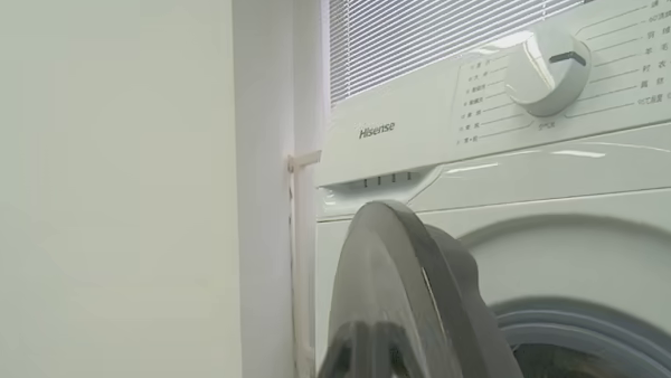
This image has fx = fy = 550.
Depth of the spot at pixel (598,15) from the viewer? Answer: 38cm
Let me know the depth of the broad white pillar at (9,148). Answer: 200cm
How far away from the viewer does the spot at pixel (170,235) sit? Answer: 192cm
